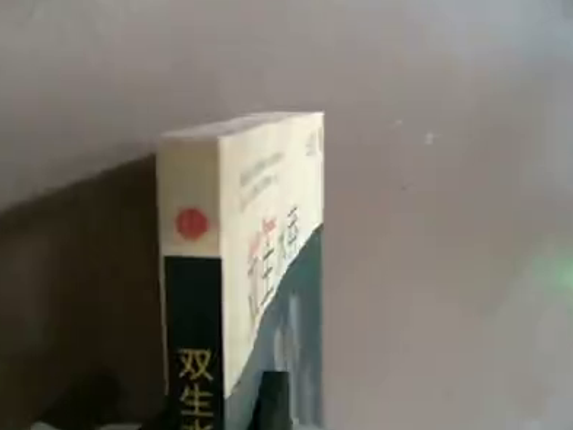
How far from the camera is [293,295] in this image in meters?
0.178

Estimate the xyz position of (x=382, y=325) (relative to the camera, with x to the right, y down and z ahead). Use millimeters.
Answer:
(61, 71, 364)

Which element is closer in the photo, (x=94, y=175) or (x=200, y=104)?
(x=94, y=175)

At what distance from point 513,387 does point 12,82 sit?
0.527 metres

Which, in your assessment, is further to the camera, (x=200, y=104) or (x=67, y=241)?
(x=200, y=104)

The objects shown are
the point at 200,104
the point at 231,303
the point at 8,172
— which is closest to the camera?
the point at 231,303

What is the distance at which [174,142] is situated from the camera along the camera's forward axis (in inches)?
4.14

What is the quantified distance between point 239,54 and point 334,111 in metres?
0.077

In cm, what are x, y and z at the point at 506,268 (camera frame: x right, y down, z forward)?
(20.2, 5.0, 52.6)

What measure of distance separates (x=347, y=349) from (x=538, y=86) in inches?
15.35

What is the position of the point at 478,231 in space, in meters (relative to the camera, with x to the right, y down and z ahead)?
(0.160, 0.013, 0.477)

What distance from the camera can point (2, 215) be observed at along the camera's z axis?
0.591 feet

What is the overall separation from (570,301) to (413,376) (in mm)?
389

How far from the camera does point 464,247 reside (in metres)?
0.455

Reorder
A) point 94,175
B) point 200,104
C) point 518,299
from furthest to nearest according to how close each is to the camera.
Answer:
1. point 518,299
2. point 200,104
3. point 94,175

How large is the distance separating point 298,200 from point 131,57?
3.61 inches

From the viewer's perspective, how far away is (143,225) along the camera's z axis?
0.222 m

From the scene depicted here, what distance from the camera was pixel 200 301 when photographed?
0.110m

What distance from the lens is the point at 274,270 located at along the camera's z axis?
0.499 ft

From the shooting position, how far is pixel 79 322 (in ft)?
0.663

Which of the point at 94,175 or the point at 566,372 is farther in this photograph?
the point at 566,372

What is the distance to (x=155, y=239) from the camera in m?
0.230

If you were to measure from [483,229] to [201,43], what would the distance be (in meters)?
0.325
